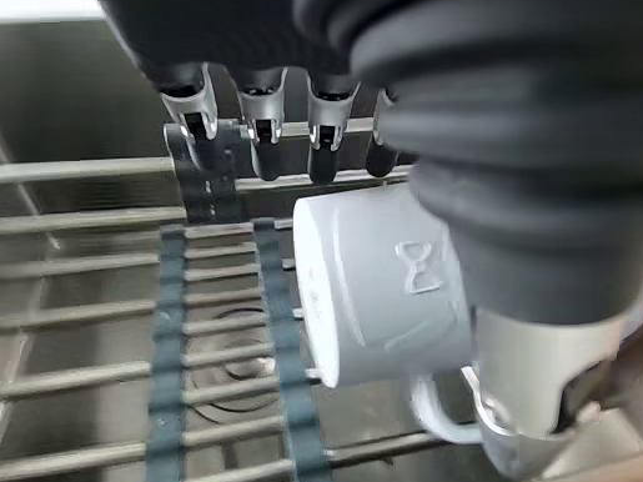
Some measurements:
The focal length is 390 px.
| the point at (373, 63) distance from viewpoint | 6cm. |
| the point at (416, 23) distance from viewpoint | 6cm. |
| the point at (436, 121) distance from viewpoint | 6cm. |
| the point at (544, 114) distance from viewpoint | 5cm. |
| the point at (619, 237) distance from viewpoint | 6cm. |
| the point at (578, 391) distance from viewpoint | 7cm. |
